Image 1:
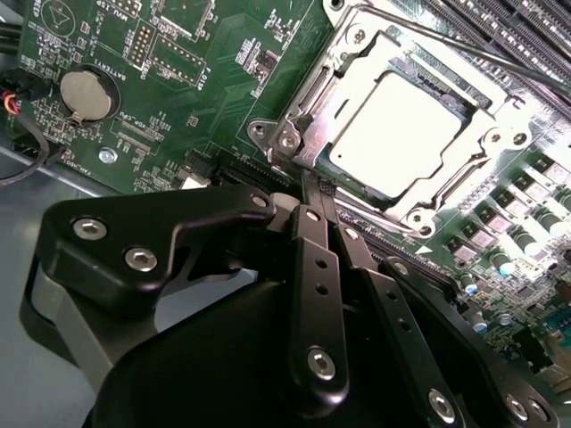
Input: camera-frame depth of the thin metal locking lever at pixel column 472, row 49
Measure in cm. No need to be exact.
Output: 13 centimeters
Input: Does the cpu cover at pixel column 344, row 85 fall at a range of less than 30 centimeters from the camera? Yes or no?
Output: Yes
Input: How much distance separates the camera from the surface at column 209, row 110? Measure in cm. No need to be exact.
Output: 15 centimeters
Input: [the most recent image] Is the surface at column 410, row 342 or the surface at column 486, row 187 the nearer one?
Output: The surface at column 410, row 342
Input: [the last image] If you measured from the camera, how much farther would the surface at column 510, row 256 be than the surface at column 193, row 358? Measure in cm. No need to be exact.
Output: 12 centimeters
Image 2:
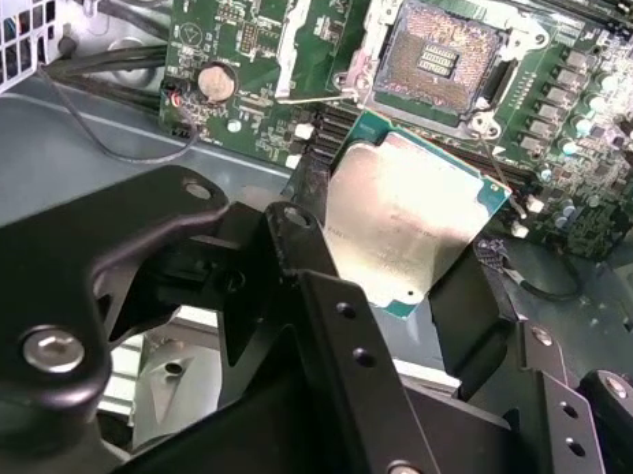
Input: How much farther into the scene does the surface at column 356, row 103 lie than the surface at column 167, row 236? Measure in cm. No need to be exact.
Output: 22 centimeters
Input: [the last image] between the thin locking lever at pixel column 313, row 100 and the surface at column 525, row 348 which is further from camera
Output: The thin locking lever at pixel column 313, row 100
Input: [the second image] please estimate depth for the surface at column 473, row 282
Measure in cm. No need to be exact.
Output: 14 centimeters
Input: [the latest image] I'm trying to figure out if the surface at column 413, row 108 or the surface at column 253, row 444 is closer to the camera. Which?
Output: The surface at column 253, row 444
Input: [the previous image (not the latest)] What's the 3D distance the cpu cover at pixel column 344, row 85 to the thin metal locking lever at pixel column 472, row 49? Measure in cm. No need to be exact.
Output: 5 centimeters
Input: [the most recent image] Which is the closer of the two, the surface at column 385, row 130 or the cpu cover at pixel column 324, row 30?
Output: The surface at column 385, row 130
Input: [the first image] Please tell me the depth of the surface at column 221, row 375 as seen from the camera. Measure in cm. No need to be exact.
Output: 6 centimeters
